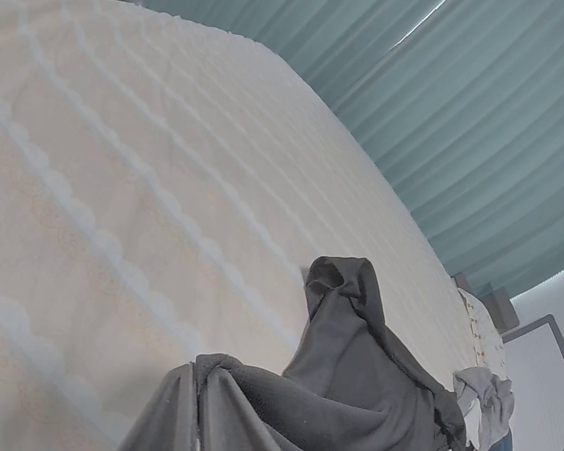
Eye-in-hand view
Prompt: is the spot at <440, 150> further away than 2 m from cam
Answer yes or no.
Response: No

Prompt: Distance of the spot at <275, 366> from the lens? Round it.
Response: 0.22 m

Prompt: how far away is the spot at <365, 201> from the camera in this shot
Round it.
Response: 0.73 m

Prompt: Okay, the spot at <200, 9> versus the spot at <111, 354>: which one's closer to the camera?
Response: The spot at <111, 354>

Prompt: At what distance from the camera does the spot at <395, 147> appear? Round it.
Response: 1.55 m

Prompt: Estimate depth: the spot at <82, 172>. Round it.
Response: 0.17 m

